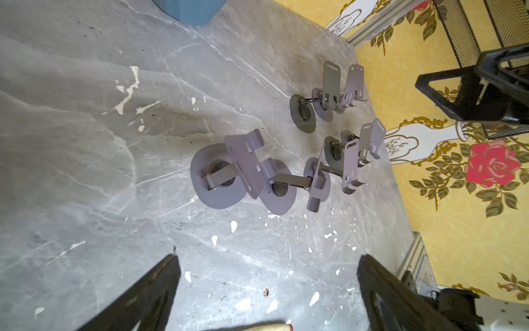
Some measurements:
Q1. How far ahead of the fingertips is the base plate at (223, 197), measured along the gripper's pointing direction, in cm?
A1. 14 centimetres

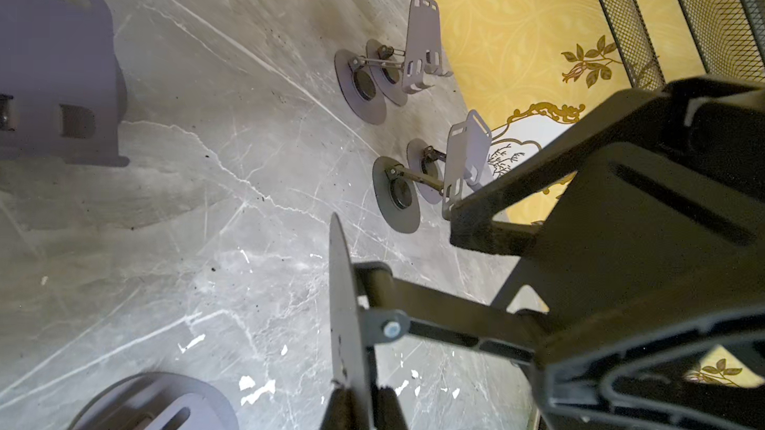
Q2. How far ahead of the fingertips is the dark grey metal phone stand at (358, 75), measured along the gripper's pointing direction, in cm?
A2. 35 centimetres

